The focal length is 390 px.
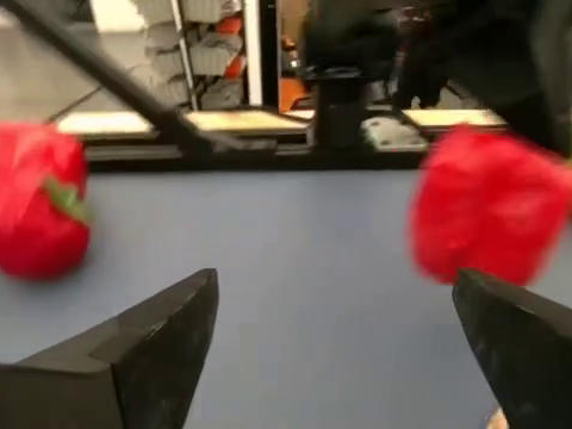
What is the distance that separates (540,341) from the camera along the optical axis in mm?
71

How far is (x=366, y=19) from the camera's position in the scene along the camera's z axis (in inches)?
11.83

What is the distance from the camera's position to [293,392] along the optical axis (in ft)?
0.589

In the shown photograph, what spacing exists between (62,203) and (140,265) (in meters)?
0.060

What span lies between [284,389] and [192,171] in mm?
241

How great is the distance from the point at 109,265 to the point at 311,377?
0.516 feet

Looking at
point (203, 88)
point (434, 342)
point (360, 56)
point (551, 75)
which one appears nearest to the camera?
point (551, 75)

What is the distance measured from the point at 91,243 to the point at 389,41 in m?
0.276

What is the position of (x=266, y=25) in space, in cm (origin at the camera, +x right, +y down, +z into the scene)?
(-9.5, -92.2, 188.7)

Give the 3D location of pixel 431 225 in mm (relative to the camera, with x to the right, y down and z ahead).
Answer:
(66, 5, 173)

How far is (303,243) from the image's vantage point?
0.898 ft

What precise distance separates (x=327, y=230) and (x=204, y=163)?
14.6 cm

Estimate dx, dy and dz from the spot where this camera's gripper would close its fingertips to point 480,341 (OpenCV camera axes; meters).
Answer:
(0.033, 0.011, -0.018)

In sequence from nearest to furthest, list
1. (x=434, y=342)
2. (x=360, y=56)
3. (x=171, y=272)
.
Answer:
(x=434, y=342) → (x=171, y=272) → (x=360, y=56)

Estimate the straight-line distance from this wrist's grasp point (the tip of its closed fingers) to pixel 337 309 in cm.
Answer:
11.9

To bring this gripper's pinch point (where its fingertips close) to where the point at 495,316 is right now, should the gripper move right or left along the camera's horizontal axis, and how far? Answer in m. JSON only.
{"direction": "right", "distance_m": 0.033}

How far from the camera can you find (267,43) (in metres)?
1.933

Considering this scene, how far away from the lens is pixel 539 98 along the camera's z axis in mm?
161

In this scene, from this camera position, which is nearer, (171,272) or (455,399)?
(455,399)

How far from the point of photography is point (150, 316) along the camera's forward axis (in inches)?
2.94

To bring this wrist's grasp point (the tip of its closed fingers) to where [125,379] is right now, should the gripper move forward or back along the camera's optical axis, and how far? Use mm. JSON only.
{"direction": "back", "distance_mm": 47}

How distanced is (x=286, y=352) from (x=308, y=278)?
5.7 cm

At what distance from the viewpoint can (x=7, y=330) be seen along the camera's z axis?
0.714 ft

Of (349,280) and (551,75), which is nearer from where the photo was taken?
(551,75)

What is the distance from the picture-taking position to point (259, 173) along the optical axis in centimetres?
36.5

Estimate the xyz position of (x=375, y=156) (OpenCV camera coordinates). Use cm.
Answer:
(8.4, -5.4, 35.9)

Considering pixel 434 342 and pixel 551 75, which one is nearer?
pixel 551 75
